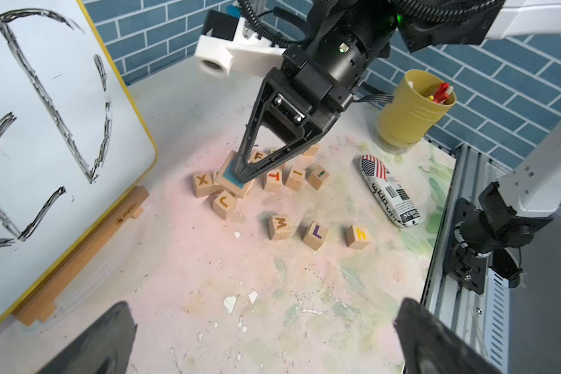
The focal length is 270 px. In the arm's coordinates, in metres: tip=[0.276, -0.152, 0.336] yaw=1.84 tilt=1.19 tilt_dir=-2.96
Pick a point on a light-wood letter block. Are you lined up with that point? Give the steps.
Light-wood letter block: pixel (232, 181)
Going straight down, the gripper lands at: (211, 371)
Gap right in the image ≈ -0.009 m (as if seen from straight overhead; perspective puts the point's pixel right of the landing spot)
Gap up in the image ≈ 0.108 m
Image right, in the arm's axes = (cos(yaw), sin(yaw)) = (cos(1.84), sin(1.84)) = (-0.266, 0.964)
Image up, in the arm's axes = (-sin(yaw), cos(yaw)) = (-0.964, -0.266)
Move = gap right * image right + gap up * image up = -0.009 * (-0.266, 0.964) + 0.108 * (-0.964, -0.266) = (-0.102, -0.037) m
Target = tip + move = (0.276, -0.152) + (-0.102, -0.037) = (0.174, -0.189) m
Distance to move = sqrt((-0.102)^2 + (-0.037)^2) = 0.109 m
Lined up (within 0.02 m)? 0.109 >= 0.02, so no
